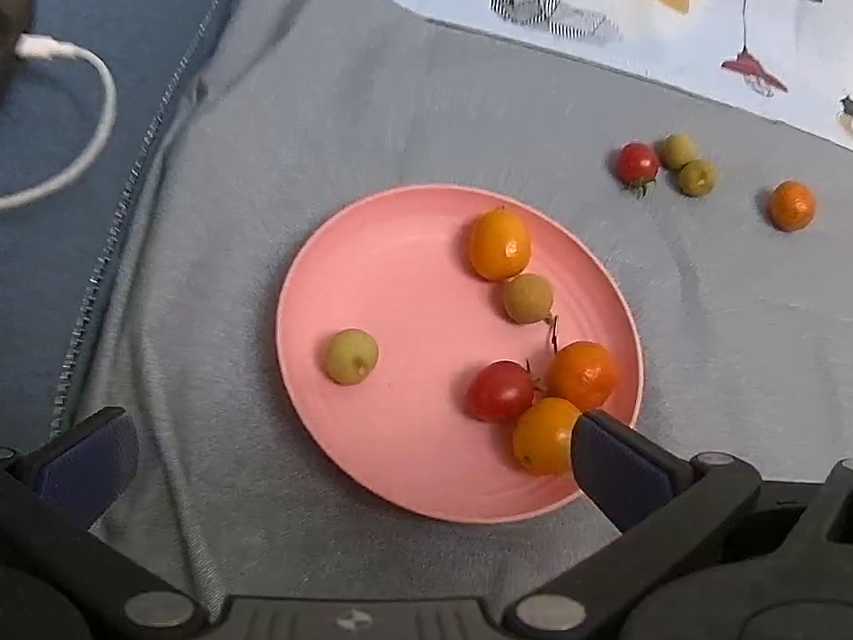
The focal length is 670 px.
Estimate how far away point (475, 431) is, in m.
0.32
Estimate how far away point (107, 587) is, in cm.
6.2
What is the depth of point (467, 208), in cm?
39.1
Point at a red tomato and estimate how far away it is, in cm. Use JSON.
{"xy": [503, 389], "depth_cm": 31.5}
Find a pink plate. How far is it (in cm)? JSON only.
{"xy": [384, 267], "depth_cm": 37.2}
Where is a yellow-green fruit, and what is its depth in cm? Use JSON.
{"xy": [349, 364], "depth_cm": 32.3}
